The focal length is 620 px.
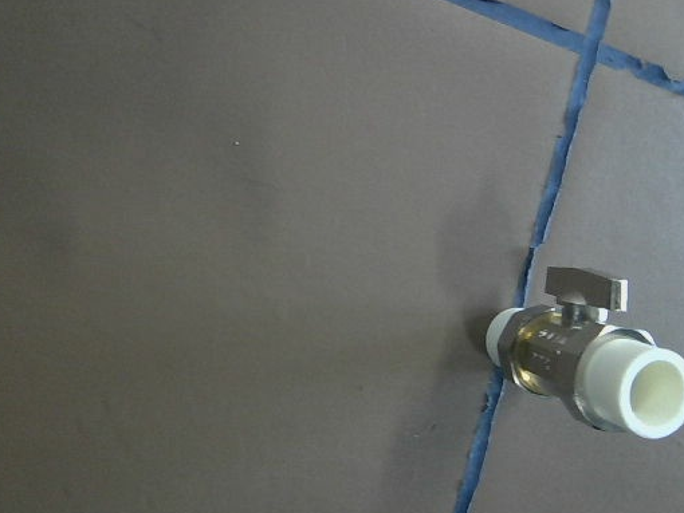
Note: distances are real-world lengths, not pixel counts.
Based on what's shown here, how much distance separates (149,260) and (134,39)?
0.095 m

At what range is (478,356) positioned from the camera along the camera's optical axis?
31.1cm

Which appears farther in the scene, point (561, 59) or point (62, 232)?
point (561, 59)

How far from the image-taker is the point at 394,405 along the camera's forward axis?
0.303 m

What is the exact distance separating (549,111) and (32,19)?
0.783 feet

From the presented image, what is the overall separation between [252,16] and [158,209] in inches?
3.74

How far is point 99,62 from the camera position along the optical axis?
263 millimetres

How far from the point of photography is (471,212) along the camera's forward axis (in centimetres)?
30.5

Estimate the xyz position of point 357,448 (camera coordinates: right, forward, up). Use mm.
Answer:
(7, 300, -92)

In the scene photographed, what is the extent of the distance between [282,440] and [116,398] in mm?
77

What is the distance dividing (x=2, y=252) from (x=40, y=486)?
0.333 feet

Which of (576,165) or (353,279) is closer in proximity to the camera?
(353,279)

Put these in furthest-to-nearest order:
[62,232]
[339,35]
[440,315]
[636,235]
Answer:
[636,235]
[440,315]
[339,35]
[62,232]

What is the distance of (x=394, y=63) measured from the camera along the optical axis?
0.956 feet

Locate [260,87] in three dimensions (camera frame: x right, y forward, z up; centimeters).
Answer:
(-3.6, 27.9, 7.6)

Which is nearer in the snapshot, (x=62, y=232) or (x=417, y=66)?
(x=62, y=232)

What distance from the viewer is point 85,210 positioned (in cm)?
26.6

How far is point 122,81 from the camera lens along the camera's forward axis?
0.266 meters

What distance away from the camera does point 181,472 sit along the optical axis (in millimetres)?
282

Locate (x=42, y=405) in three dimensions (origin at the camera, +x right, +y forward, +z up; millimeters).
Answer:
(-127, 267, -63)

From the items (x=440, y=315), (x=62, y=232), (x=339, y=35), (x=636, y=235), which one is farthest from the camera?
(x=636, y=235)

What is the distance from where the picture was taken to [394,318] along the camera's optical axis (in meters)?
0.300

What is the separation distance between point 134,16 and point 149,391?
0.533ft
